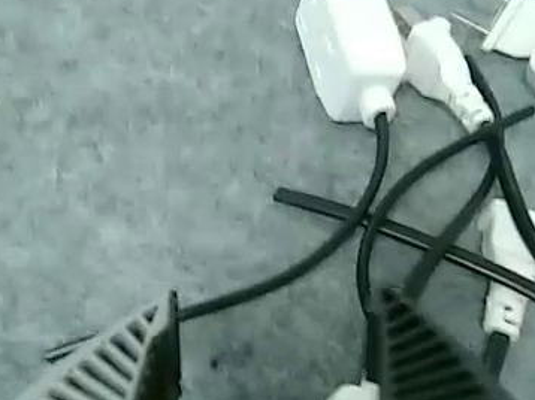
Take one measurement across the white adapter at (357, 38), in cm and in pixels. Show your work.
True span: about 2.5 cm
Opposite edges: (305, 56), (396, 26)
Span in the image = sqrt((396 - 305)^2 + (56 - 26)^2) = 96 px
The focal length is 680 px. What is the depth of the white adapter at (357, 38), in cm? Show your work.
Distance from the camera = focal length * true span / span in the image = 680 * 2.5 / 96 = 17.7 cm
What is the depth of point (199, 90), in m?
0.181
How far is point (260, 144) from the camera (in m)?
0.178
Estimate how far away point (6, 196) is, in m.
0.165
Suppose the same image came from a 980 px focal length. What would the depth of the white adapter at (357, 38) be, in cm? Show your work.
Distance from the camera = focal length * true span / span in the image = 980 * 2.5 / 96 = 25.5 cm
